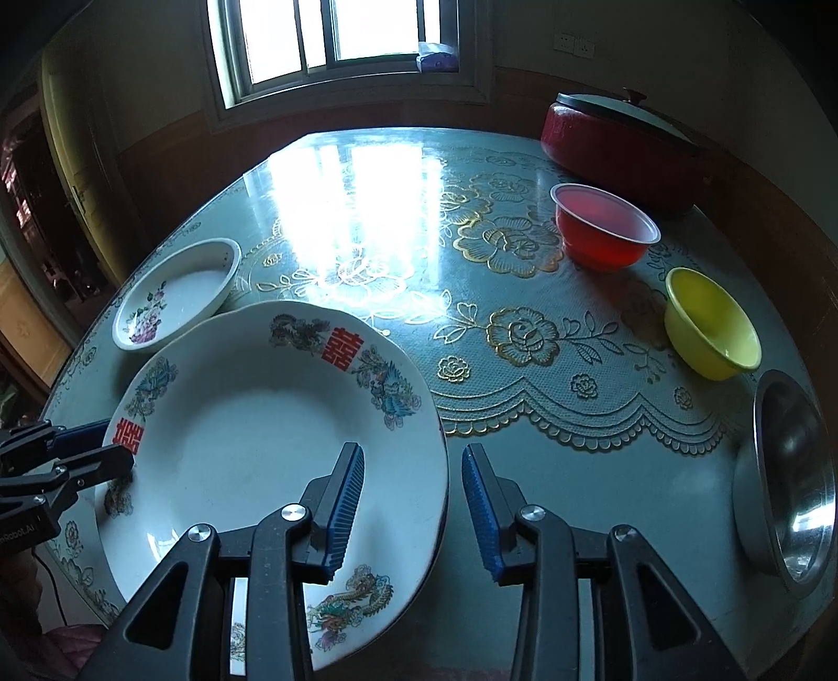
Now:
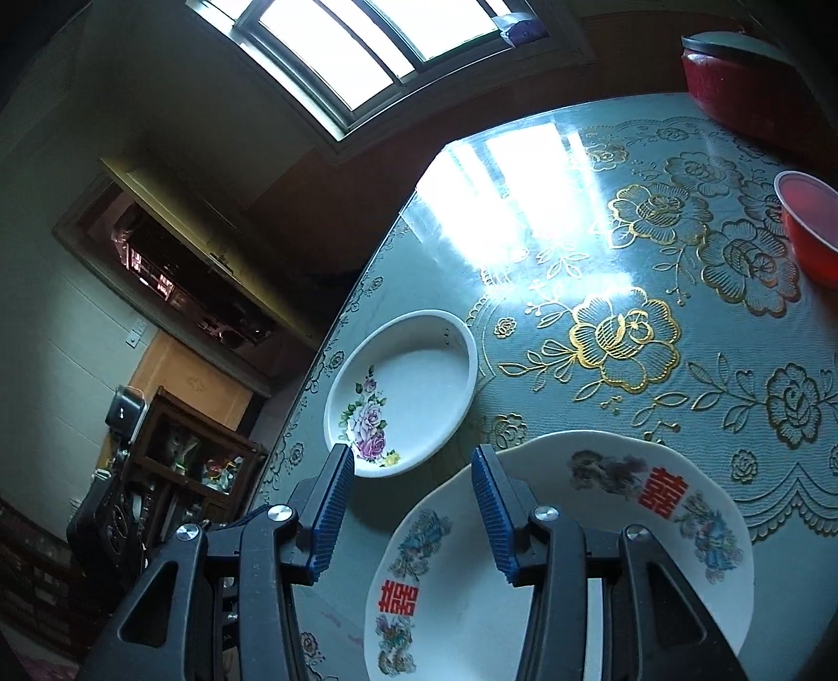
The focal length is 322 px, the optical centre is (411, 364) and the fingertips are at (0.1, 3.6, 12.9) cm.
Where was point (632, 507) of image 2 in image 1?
[317, 362]
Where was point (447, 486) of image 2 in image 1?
[179, 340]
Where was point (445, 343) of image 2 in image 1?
[222, 265]
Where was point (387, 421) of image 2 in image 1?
[161, 320]
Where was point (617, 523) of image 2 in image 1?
[303, 375]
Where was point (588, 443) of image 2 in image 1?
[286, 309]
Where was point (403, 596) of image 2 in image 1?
[131, 435]
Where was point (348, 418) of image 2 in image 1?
[134, 317]
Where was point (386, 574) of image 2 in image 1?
[122, 413]
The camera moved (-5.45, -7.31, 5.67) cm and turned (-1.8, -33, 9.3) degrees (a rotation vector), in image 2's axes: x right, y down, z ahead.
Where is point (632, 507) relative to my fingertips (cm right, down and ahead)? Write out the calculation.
Same point in image 1: (317, 362)
Lens distortion: too large to triangulate
Depth ≈ 11.4 cm
Right of the camera ≈ 10.4 cm
Down from the camera ≈ 6.7 cm
Offset = (right, down, depth) - fingertips = (10.4, 6.7, 11.4) - (0.1, 3.6, 12.9) = (10.3, 3.1, -1.5) cm
Between the fingers? no
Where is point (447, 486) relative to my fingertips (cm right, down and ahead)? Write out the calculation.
Same point in image 1: (179, 340)
Lens distortion: large, but it mostly cancels out here
Without the rotation = (179, 340) rotated by (1.8, 33, -9.3) degrees = (393, 352)
Shift in y = 352 - 486 = -134 px
Pixels from centre = 352 - 364 = -12 px
Depth = (focal length * move down - pixels from centre * move ahead) / shift = (322 * (-7.31) - (-12) * 5.67) / (-134) = (-2353.82 - (-68.04)) / (-134) = -2285.78 / (-134) = 17.1 cm
Right of the camera ≈ 2.0 cm
Down from the camera ≈ 6.8 cm
Offset = (right, down, depth) - fingertips = (2.0, 6.8, 17.1) - (0.1, 3.6, 12.9) = (1.9, 3.2, 4.2) cm
Between the fingers? no
